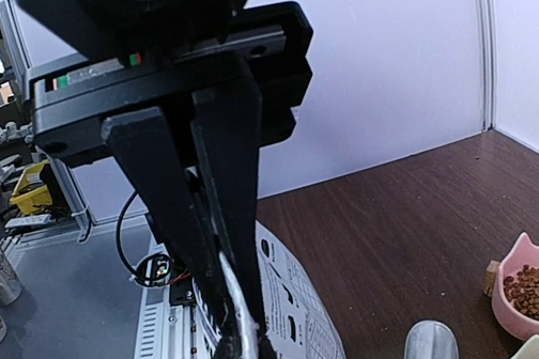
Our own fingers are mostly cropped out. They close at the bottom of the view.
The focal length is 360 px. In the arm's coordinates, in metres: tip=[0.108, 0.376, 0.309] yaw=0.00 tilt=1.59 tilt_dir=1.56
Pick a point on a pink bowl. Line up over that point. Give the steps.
Pink bowl: at (525, 252)
Spot straight below the gripper: (245, 350)
Error right in the picture ~ 0.314 m
Error up in the picture ~ 0.213 m
Picture right, in the arm's axes = (cos(yaw), sin(yaw)) = (cos(0.00), sin(0.00)) = (1.000, 0.000)
Picture up, in the arm's axes = (-sin(yaw), cos(yaw)) = (0.000, 1.000)
Move = error right * picture right + error up * picture up = 0.314 * (1.000, 0.000) + 0.213 * (0.000, 1.000) = (0.314, 0.213) m
Goal = tip + move = (0.108, 0.376) + (0.314, 0.213) = (0.422, 0.589) m
Length of the move = sqrt(0.314**2 + 0.213**2) = 0.379 m
Lined up to begin with (within 0.02 m)? 0.379 >= 0.02, so no
